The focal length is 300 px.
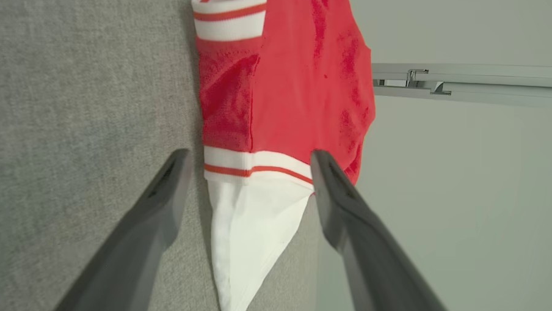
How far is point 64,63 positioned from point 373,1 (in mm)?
602

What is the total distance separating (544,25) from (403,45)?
0.197m

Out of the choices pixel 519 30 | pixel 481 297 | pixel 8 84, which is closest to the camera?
pixel 8 84

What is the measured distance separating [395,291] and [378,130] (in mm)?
616

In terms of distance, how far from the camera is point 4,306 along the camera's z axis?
72mm

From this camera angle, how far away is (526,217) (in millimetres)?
566

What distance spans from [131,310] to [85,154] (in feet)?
0.167

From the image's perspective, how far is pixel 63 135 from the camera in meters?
0.079

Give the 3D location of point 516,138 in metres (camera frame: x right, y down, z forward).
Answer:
(0.407, -0.030, 0.541)

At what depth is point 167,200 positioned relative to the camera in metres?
0.079

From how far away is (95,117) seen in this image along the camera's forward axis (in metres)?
0.089

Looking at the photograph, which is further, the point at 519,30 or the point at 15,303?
the point at 519,30

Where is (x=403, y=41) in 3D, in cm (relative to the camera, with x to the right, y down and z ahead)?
(23.3, -20.9, 56.6)

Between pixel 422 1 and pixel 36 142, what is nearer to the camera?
pixel 36 142

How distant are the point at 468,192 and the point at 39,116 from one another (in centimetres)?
68.6

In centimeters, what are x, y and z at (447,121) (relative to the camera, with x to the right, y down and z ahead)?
(31.6, -6.3, 58.6)

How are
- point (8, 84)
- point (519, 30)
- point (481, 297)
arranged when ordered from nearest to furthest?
point (8, 84) → point (519, 30) → point (481, 297)

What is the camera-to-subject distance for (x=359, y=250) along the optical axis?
7.5 centimetres

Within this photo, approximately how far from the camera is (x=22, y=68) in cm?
6.8

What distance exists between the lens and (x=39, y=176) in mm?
75

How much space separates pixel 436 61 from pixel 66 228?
610 millimetres

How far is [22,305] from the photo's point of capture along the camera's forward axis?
0.075 metres

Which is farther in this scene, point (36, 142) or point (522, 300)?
point (522, 300)
